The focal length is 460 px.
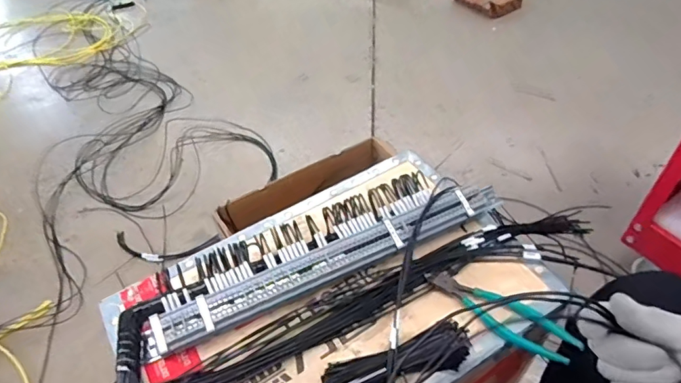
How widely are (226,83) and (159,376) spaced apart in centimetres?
136.2

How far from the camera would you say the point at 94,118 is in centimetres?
160.4

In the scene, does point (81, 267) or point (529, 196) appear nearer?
point (81, 267)

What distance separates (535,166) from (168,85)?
1.33 meters

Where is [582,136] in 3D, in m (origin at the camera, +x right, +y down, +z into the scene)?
(0.788, -0.179, 1.515)

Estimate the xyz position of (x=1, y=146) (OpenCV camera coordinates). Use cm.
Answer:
(-115.4, -15.2, 155.8)

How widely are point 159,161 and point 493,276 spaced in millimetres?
1115

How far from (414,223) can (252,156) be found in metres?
0.88

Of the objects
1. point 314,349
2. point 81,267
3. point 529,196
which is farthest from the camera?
point 529,196

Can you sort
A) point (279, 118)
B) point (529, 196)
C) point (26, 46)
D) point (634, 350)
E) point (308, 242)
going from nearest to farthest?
point (634, 350) → point (308, 242) → point (529, 196) → point (279, 118) → point (26, 46)

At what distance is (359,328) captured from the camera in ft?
1.85

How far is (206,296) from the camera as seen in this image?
54.4 centimetres

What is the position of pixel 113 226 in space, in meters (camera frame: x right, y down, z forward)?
(-0.618, 0.095, 1.253)

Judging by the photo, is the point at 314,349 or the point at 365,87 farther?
the point at 365,87

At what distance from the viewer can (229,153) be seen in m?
1.39

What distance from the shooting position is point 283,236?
0.61 m

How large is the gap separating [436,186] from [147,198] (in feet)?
3.02

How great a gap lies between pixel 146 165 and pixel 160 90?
0.43m

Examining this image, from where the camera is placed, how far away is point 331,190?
28.26 inches

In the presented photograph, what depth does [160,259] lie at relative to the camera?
3.774 feet

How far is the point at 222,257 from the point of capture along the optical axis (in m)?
0.59

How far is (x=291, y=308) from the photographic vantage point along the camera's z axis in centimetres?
58.2

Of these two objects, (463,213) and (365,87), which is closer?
(463,213)
